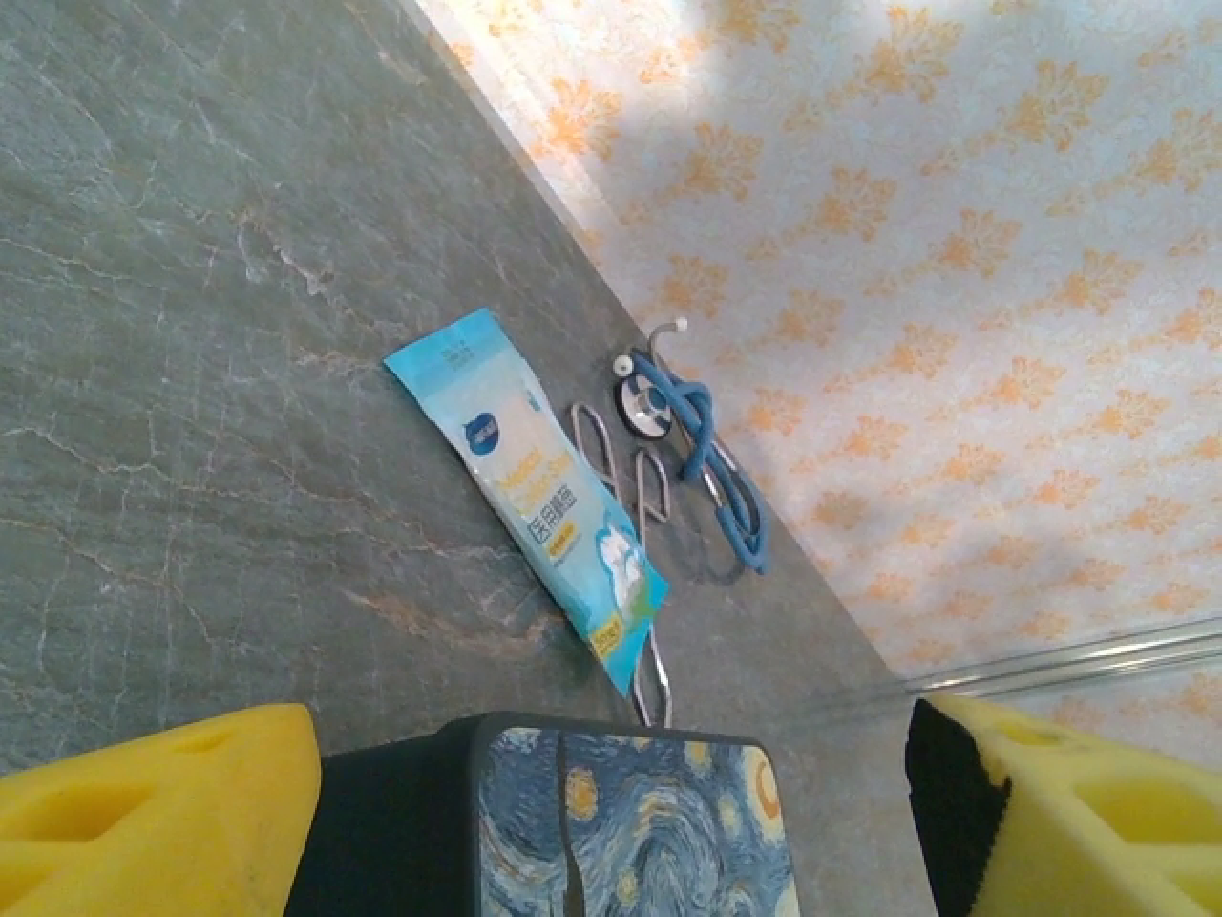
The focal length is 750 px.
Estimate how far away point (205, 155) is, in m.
0.252
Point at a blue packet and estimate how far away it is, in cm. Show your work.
Location: (535, 497)
Edges: (434, 332), (649, 635)
Span in the image = √((649 − 434)² + (635 − 332)²) = 372 px
Real span ≈ 17.8 cm
Distance = focal length × real span / span in the image = 750 × 17.8 / 372 = 35.9 cm
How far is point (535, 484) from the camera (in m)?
0.331
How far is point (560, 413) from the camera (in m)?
0.399
